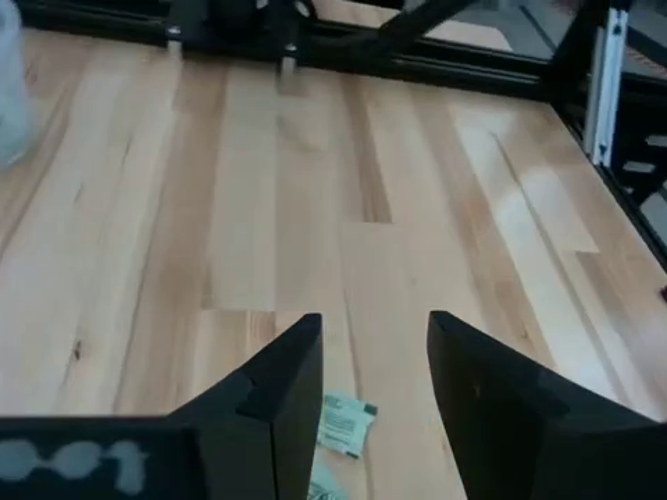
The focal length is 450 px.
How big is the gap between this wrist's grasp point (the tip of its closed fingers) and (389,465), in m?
0.15

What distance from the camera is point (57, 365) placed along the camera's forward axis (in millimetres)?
226

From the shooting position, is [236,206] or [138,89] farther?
[138,89]

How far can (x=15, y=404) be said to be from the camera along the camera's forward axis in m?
0.21

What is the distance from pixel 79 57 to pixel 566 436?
47.4cm

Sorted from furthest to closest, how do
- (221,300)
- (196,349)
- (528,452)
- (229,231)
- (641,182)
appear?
(641,182)
(229,231)
(221,300)
(196,349)
(528,452)

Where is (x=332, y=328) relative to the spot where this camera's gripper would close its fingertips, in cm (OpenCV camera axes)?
(-1.2, 2.7, 16.1)

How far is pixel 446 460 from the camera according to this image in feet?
0.76

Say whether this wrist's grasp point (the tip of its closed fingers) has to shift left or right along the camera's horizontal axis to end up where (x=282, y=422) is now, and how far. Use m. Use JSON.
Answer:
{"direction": "left", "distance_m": 0.019}

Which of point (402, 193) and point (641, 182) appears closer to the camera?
point (402, 193)

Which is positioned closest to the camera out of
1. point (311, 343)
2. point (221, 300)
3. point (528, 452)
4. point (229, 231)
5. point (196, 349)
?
point (528, 452)

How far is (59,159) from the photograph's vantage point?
1.043 ft

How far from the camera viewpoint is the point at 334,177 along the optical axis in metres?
0.36

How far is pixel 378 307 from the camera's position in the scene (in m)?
0.29

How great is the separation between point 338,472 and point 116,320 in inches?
5.67

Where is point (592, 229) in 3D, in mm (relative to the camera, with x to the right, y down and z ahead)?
(224, -17, 383)

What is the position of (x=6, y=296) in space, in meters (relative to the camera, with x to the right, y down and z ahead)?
(-0.178, 0.025, 0.245)

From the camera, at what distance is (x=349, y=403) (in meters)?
0.24

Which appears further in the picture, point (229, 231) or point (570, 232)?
point (570, 232)

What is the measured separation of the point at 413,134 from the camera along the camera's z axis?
1.394 ft

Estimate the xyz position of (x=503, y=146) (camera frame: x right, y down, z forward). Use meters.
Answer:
(0.169, -0.103, 0.444)

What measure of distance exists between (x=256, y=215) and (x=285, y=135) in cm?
10.0

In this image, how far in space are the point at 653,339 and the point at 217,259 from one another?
0.31m

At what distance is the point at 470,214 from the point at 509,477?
0.32 m

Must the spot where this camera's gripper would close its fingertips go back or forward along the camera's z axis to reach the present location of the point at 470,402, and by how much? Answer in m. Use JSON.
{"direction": "back", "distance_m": 0.029}

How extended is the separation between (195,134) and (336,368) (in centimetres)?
22.6

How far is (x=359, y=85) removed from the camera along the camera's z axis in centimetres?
46.6
